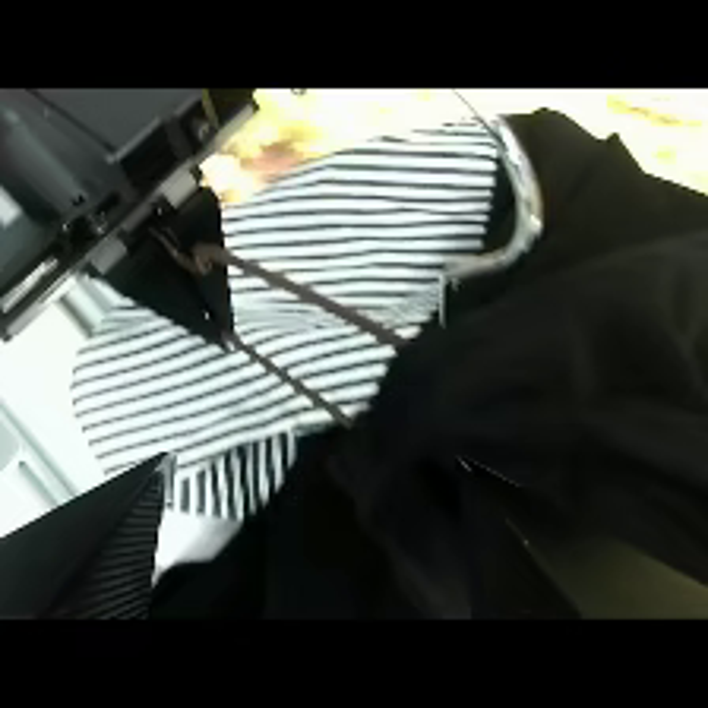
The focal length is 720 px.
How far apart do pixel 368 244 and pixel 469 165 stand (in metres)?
0.068

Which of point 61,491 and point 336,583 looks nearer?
point 336,583

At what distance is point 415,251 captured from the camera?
0.398 meters

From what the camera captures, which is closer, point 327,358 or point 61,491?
point 327,358

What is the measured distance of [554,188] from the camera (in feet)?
1.224

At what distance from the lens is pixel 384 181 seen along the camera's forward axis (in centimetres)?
40.5

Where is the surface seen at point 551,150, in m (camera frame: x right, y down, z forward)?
(0.128, -0.128, 0.381)

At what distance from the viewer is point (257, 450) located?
0.387 metres

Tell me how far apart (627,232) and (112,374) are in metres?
0.276

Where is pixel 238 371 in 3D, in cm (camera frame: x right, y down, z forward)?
(-3.6, -1.1, 37.9)

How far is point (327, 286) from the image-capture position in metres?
0.405

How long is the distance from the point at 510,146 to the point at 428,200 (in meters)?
0.050

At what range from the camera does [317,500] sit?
37.0cm

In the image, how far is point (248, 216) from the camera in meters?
0.423

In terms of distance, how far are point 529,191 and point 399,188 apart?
70 millimetres

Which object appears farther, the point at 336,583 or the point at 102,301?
the point at 102,301

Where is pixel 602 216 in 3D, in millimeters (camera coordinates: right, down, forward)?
(146, -88, 361)

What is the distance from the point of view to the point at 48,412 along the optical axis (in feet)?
1.703

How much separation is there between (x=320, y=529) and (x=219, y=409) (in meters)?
0.081

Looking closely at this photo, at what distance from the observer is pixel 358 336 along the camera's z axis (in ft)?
1.199

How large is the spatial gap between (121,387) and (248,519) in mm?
101
